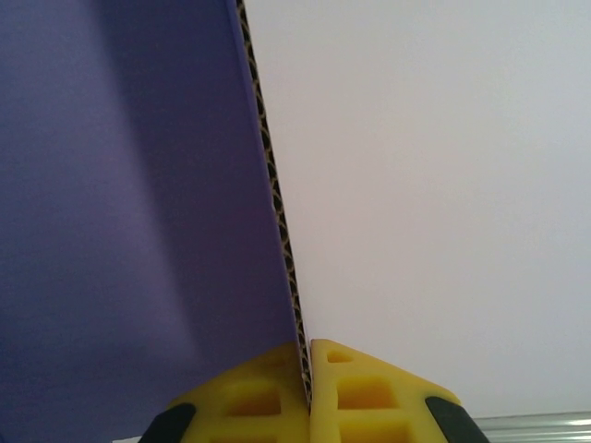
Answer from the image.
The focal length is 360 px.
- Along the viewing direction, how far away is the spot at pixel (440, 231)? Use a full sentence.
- From the viewpoint of this photo, the spot at pixel (440, 231) is 43.9 cm away.
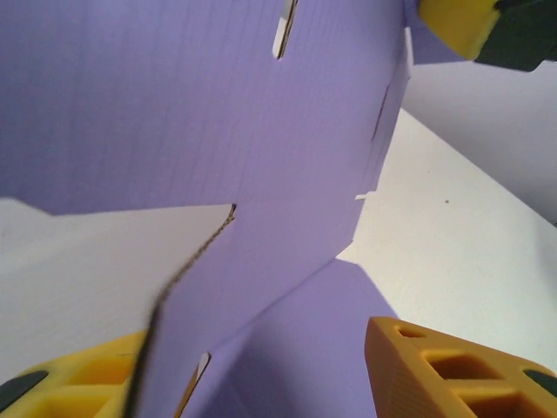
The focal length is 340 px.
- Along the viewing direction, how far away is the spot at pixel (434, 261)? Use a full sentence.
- From the viewpoint of this photo, the spot at pixel (434, 261) is 31.7 cm away.
